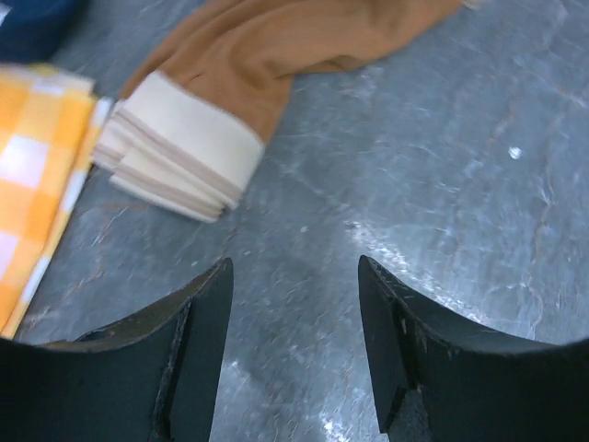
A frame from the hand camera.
1. Camera-wise, pixel x=332, y=27 or the cream waistband at pixel x=185, y=137, which is closer?
The cream waistband at pixel x=185, y=137, by the look of it.
2. Please tell me the depth of pixel x=92, y=274 as seen from the camera.
Depth: 7.6 inches.
3. Find the depth of pixel x=85, y=40.
Maybe 8.3 inches.
4. How far off is pixel x=270, y=166 from whoever took this picture?
Somewhere near 8.1 inches.
5. How far from the camera would you say pixel x=320, y=322 is?
Estimated at 7.7 inches.
6. Report the depth value at pixel x=545, y=287.
About 8.1 inches from the camera.
7. What's the depth of pixel x=356, y=84 in this frame?
It's 8.5 inches away.
